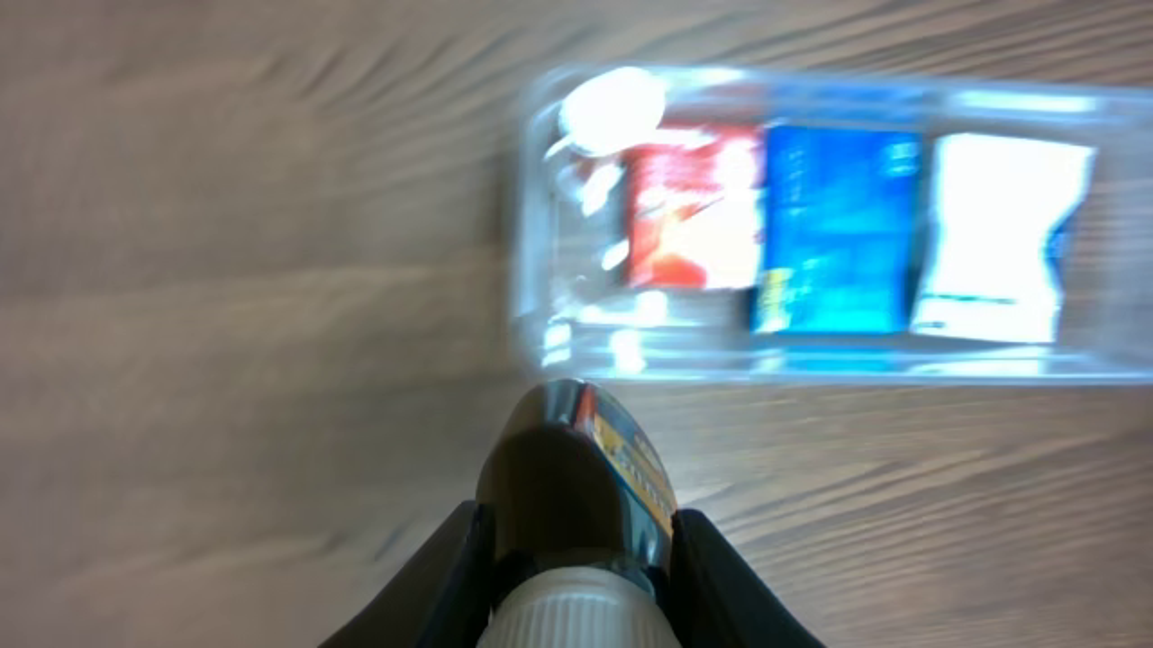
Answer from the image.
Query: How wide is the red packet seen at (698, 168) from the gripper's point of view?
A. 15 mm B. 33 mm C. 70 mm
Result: C. 70 mm
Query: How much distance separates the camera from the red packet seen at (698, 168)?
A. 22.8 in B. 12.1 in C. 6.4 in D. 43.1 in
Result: B. 12.1 in
